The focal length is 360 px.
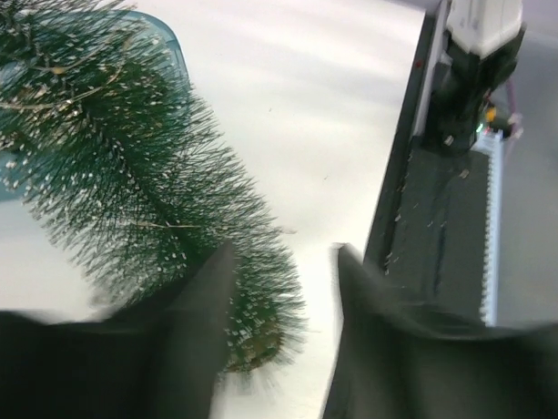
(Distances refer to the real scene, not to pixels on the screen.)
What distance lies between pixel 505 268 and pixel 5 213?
1.956ft

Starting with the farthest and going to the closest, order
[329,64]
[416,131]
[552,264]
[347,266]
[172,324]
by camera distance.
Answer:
[329,64] → [416,131] → [552,264] → [347,266] → [172,324]

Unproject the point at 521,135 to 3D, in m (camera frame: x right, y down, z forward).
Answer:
(0.374, -0.115, 0.541)

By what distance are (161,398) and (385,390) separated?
4.5cm

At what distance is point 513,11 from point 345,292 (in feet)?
1.368

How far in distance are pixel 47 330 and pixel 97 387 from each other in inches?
0.62

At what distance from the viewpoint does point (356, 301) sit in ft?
0.333

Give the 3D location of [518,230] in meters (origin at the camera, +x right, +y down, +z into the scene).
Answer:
(0.311, 0.028, 0.457)

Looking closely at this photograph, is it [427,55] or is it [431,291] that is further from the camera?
[427,55]

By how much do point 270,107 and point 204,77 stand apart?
0.377 feet

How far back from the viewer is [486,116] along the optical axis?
0.552 metres

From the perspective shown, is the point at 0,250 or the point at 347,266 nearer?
the point at 347,266

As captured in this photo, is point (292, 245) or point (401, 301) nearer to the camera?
point (401, 301)

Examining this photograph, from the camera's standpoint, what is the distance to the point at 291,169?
1.553 ft

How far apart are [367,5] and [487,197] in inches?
17.37

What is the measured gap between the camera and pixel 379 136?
0.518 metres

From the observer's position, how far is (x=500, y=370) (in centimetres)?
4.0

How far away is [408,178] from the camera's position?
48.0 cm

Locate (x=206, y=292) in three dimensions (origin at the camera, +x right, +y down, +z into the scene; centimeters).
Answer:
(-2.0, 2.3, 9.8)

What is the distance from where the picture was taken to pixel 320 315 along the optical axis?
0.385 meters

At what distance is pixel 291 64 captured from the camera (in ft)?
1.884

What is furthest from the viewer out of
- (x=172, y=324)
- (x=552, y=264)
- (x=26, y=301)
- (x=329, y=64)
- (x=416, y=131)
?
(x=329, y=64)

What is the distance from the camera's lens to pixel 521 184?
49.4 centimetres
